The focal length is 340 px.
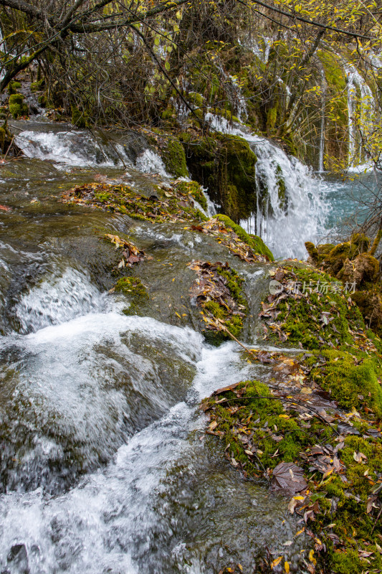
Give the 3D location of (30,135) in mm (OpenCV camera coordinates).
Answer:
(-4431, -4183, 9406)

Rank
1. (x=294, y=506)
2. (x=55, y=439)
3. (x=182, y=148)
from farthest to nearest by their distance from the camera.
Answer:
(x=182, y=148) > (x=55, y=439) > (x=294, y=506)

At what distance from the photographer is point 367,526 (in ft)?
6.28

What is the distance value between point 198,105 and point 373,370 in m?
10.3

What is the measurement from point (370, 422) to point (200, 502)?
1.40 meters

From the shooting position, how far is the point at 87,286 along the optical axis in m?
4.37

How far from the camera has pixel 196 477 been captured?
7.79ft

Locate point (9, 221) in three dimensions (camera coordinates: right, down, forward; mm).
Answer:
(-2801, -1013, 5266)

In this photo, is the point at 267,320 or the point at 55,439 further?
the point at 267,320

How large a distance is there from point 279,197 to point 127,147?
5547 millimetres

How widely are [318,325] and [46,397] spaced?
3059 mm

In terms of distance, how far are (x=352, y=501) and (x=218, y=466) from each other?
879 mm

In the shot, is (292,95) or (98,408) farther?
(292,95)

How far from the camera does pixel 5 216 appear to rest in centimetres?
547

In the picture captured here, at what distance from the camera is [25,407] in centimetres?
256

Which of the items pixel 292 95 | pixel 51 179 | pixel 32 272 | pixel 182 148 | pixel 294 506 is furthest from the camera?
pixel 292 95

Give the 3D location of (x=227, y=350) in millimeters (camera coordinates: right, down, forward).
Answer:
(440, 763, 4102)

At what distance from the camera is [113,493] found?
2.35 metres

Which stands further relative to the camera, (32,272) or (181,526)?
(32,272)

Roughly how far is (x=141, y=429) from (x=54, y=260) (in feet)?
8.25

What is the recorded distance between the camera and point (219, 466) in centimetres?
246

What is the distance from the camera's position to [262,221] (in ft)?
38.7

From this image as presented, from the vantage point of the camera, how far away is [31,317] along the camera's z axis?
12.2 feet
